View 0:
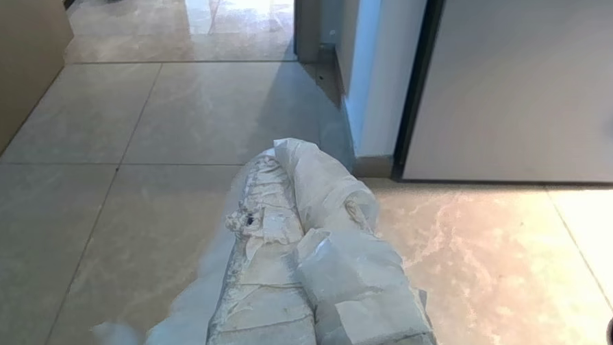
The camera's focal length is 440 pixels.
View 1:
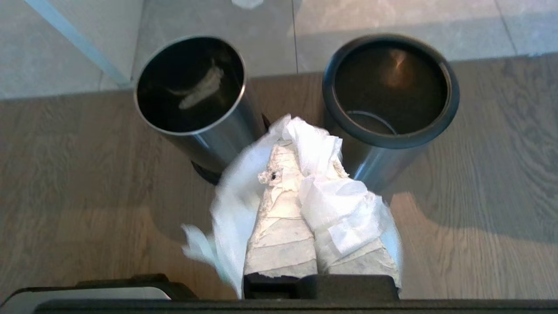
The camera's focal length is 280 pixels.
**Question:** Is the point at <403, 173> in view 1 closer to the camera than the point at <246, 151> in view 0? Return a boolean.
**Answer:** True

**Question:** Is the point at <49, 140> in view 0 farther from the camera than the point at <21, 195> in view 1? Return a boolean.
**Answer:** True

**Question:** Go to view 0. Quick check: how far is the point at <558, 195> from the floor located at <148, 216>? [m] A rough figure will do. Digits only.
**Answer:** 1.1

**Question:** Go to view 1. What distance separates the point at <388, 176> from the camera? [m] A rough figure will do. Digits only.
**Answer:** 0.6

